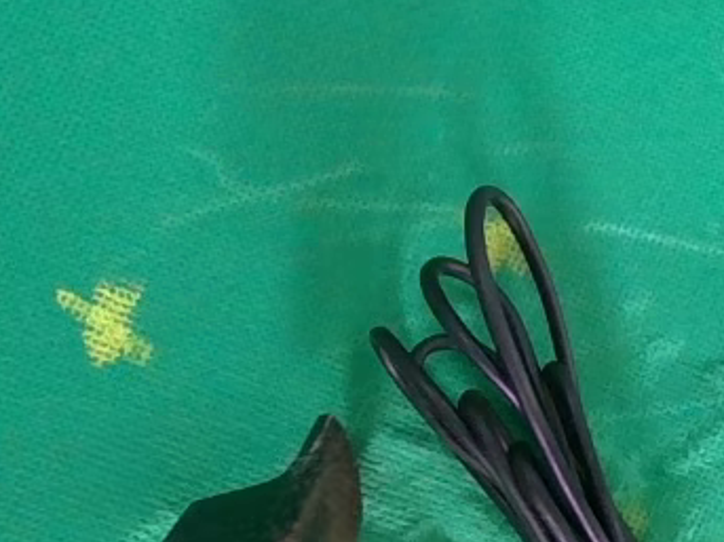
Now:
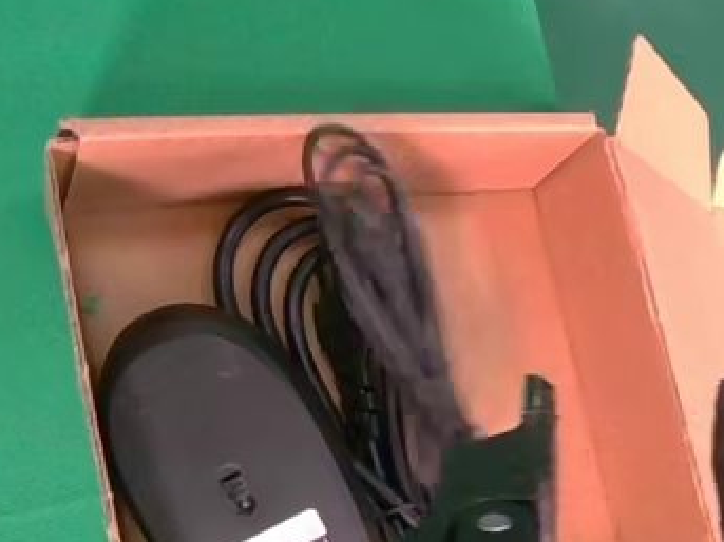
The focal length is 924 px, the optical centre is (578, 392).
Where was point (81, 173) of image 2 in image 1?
out of view
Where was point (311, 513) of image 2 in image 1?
out of view
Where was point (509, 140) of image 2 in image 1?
out of view
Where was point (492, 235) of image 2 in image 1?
out of view
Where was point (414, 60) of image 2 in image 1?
out of view
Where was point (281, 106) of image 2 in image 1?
out of view
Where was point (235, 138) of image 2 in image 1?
out of view
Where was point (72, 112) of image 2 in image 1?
out of view
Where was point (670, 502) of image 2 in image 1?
out of view
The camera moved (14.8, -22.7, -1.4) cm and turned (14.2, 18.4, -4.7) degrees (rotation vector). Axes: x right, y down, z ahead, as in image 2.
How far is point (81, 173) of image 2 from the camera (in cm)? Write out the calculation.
Same point in image 1: out of view, so can't triangulate
Depth: about 25.0 cm
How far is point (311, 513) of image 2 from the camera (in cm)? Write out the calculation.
Same point in image 1: out of view, so can't triangulate
Depth: about 27.2 cm
